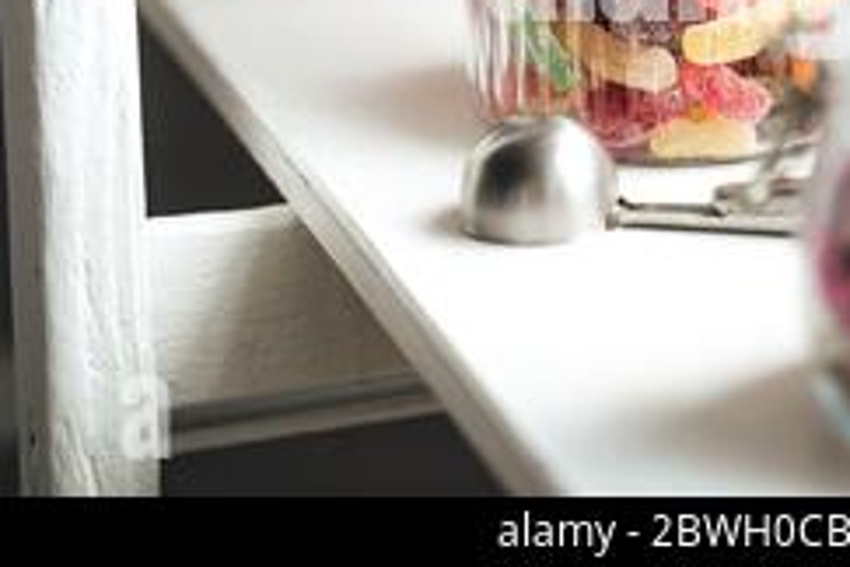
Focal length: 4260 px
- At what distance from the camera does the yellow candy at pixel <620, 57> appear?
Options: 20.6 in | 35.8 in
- 35.8 in
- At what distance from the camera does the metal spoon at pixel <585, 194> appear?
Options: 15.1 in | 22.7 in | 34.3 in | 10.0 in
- 34.3 in
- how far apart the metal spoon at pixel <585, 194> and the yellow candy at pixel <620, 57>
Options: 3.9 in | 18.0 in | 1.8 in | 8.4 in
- 1.8 in
